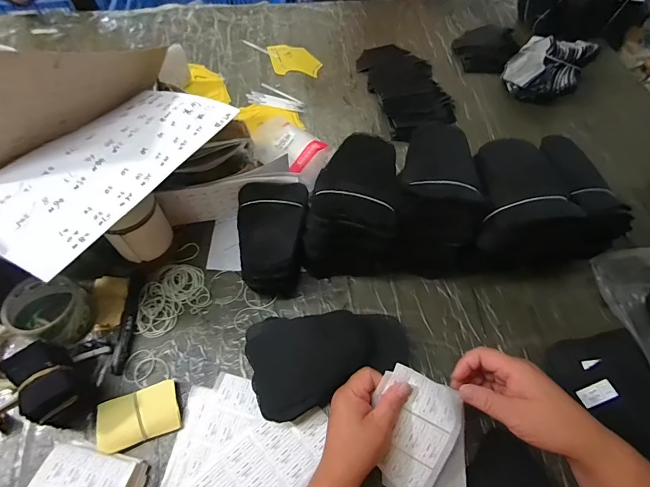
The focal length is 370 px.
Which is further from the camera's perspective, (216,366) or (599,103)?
(599,103)

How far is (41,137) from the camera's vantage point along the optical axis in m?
0.482

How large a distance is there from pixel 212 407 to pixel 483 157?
1.578 ft

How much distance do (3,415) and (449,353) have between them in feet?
1.885

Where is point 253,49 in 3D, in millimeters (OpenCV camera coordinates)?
(-165, -450, 859)

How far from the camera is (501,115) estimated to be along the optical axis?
0.790 meters

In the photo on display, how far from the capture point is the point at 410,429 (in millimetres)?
397

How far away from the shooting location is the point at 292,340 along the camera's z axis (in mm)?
490

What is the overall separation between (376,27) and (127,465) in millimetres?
991

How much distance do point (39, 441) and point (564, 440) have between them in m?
0.569

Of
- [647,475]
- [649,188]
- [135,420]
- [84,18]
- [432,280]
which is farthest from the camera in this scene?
[84,18]

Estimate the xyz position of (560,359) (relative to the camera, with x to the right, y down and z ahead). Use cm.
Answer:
(31.1, 15.3, 48.7)

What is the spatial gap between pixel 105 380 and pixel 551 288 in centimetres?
65.0

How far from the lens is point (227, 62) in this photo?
0.836 meters

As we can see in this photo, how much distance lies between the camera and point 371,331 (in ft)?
1.577

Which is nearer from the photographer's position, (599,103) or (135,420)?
(135,420)

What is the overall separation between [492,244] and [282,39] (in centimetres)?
72.3

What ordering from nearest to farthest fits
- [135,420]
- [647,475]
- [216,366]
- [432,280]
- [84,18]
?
[647,475] → [135,420] → [216,366] → [432,280] → [84,18]

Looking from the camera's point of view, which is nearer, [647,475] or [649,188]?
[647,475]

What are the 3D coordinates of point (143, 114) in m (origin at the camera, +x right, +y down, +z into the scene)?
(-0.256, -0.183, 0.522)

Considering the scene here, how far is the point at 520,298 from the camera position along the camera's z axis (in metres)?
0.561

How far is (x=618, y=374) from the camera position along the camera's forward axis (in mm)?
464

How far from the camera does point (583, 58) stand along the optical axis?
73.1 cm
